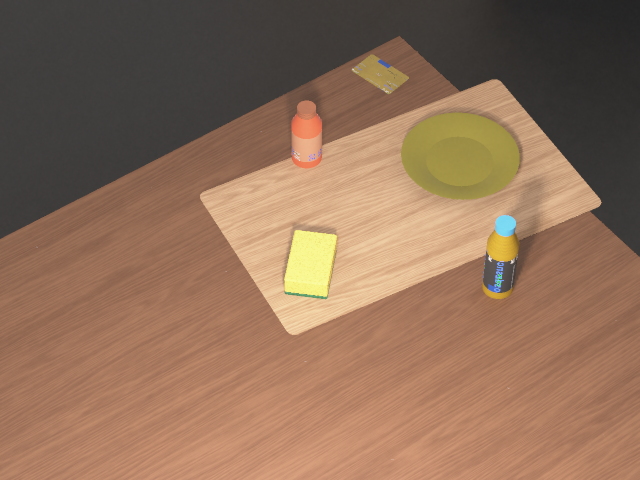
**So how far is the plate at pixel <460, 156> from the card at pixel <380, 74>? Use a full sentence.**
A straight line from the plate at pixel <460, 156> to the card at pixel <380, 74> would be 0.8ft long.

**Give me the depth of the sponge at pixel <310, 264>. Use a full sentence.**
The picture puts the sponge at pixel <310, 264> at a depth of 8.9ft.

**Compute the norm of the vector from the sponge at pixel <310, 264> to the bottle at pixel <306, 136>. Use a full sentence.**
The Euclidean distance from the sponge at pixel <310, 264> to the bottle at pixel <306, 136> measures 0.8ft.

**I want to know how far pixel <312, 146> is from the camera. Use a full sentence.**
In this image, the depth of pixel <312, 146> is roughly 9.4ft.

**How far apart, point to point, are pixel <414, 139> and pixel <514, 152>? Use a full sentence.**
A straight line from pixel <414, 139> to pixel <514, 152> would be 0.5ft long.

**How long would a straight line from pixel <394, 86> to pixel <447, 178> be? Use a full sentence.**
Pixel <394, 86> and pixel <447, 178> are 0.7ft apart.

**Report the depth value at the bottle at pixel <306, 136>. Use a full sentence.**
The range from the camera to the bottle at pixel <306, 136> is 9.3ft.

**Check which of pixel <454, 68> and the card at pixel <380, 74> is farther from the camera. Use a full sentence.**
Between pixel <454, 68> and the card at pixel <380, 74>, the one lying at greater depth is pixel <454, 68>.

